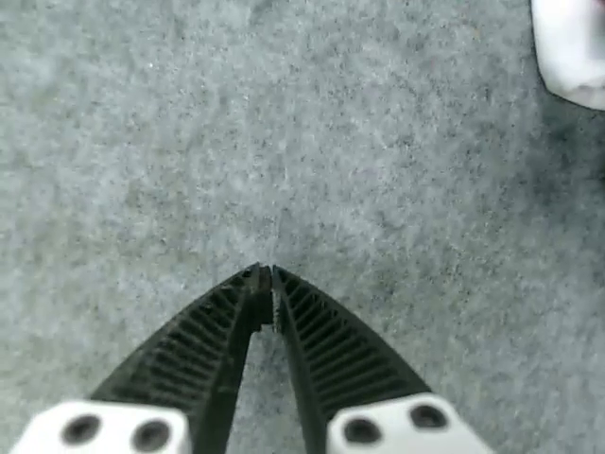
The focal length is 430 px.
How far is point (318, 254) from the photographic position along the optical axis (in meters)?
0.14

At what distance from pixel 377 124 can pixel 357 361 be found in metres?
0.09

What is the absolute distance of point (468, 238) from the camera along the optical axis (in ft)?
0.48

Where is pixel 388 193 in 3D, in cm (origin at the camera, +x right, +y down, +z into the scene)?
(3.1, -0.9, 14.6)

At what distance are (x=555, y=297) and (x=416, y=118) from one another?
0.08 meters

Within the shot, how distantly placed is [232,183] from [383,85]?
6.2cm

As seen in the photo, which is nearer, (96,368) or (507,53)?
(96,368)

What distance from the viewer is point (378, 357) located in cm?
9.4

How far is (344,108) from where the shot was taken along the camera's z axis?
5.76 inches

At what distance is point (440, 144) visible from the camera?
149 millimetres

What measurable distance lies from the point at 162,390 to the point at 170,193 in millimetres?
69

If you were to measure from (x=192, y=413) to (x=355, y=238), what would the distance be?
0.08 metres

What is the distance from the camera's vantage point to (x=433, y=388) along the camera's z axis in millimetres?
143

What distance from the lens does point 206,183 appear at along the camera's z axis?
139 millimetres

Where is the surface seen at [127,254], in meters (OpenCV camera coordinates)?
(-0.053, 0.011, 0.135)

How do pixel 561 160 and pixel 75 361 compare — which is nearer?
pixel 75 361

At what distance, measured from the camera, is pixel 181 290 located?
136 mm

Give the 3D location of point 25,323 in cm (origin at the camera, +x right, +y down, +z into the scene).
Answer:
(-8.2, 3.1, 13.1)

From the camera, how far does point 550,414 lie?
146 mm

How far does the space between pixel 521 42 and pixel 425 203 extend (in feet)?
0.23
